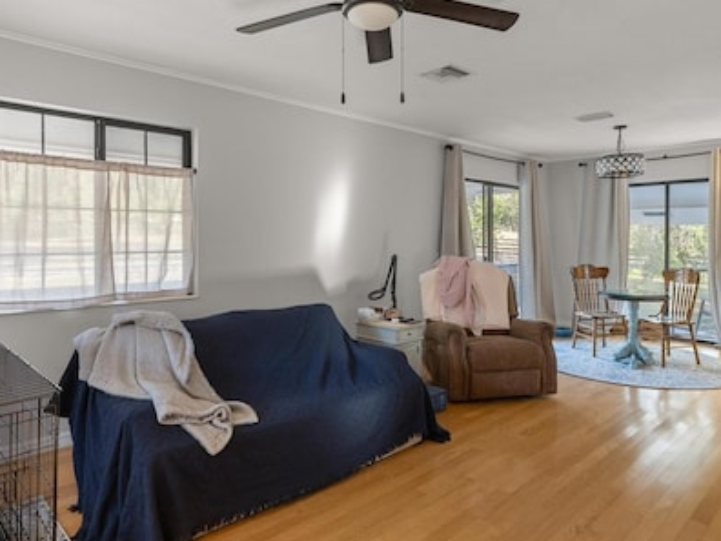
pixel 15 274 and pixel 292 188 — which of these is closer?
pixel 15 274

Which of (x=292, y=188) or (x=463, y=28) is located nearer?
(x=463, y=28)

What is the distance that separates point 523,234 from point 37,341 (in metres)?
5.70

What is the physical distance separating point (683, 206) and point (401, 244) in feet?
12.7

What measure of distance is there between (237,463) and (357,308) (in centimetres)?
253

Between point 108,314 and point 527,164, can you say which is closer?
point 108,314

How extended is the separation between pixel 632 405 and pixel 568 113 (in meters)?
2.60

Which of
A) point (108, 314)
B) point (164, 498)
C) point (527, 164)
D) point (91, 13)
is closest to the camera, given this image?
point (164, 498)

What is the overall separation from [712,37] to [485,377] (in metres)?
2.77

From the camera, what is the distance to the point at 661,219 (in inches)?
262

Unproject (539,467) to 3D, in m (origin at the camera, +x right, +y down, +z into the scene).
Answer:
(1.03, 1.12, 3.04)

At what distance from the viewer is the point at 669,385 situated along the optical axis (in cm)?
460

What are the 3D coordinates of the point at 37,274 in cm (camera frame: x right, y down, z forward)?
(-191, 1, 322)

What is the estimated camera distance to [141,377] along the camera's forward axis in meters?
2.68

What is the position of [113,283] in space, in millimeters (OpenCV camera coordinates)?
(-1602, 76, 3525)

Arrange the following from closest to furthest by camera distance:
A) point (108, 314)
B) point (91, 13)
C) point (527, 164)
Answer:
point (91, 13) → point (108, 314) → point (527, 164)

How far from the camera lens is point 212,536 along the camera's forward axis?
244 cm

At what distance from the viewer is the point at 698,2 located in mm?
2480

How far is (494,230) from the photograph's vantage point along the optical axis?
6772 mm

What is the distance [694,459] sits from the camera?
3.10 m

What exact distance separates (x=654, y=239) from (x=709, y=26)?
14.8 feet

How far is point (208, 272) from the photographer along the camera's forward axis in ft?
12.9

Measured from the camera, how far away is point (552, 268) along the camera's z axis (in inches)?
296
